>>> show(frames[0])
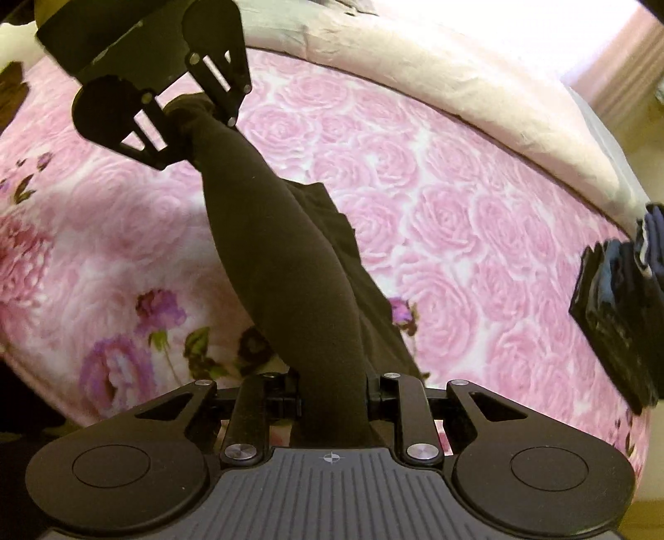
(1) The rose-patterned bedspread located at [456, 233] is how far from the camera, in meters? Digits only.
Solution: 0.435
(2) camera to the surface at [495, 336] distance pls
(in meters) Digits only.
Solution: 0.382
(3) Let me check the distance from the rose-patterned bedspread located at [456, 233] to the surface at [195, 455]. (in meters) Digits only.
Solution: 0.453
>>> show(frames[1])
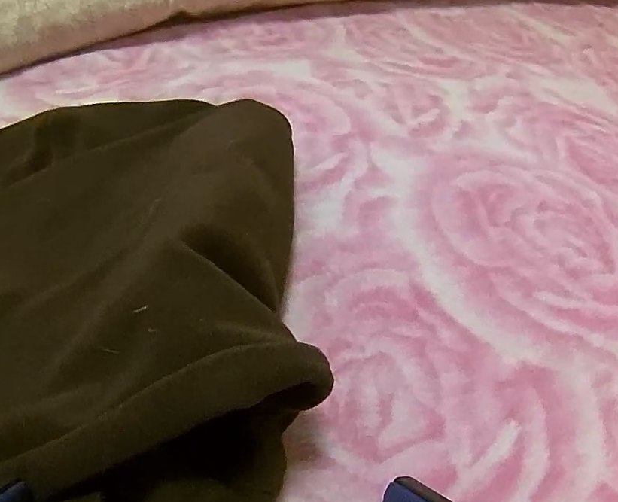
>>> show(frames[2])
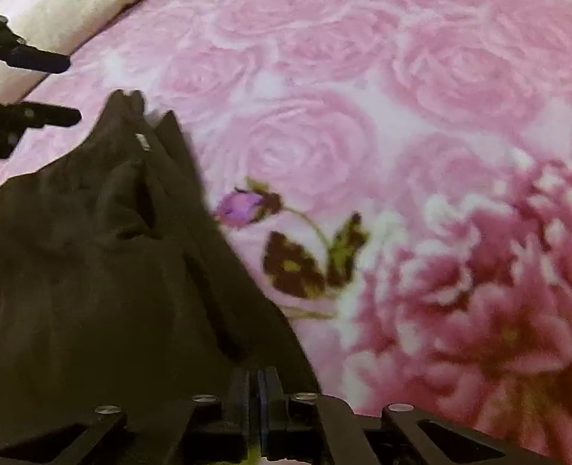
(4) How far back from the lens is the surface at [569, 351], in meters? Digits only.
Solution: 0.180
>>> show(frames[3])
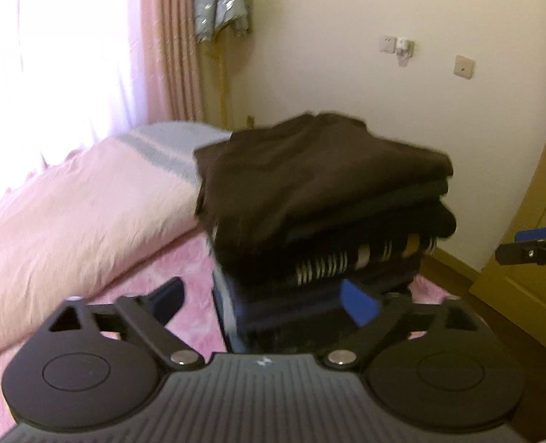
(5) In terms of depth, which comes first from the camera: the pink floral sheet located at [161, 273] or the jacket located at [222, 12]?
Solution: pink floral sheet
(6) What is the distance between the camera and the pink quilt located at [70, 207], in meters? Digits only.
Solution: 0.633
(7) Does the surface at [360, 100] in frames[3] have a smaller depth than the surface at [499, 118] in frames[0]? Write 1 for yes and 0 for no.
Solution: 0
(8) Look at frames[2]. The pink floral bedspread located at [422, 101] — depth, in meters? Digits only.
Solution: 0.291
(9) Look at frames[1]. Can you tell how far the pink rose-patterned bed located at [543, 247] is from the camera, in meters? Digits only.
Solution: 0.222
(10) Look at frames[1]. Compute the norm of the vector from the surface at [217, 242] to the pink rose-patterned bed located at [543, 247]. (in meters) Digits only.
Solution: 0.138
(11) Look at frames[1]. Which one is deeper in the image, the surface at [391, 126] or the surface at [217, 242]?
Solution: surface at [391, 126]
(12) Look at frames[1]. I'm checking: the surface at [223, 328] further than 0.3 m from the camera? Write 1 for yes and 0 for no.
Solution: 0
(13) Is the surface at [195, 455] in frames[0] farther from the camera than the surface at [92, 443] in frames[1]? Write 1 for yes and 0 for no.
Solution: 0
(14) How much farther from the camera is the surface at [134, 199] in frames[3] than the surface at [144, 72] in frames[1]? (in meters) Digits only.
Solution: 0.352
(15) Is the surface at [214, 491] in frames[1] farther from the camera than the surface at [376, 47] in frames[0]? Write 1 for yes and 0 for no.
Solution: 0
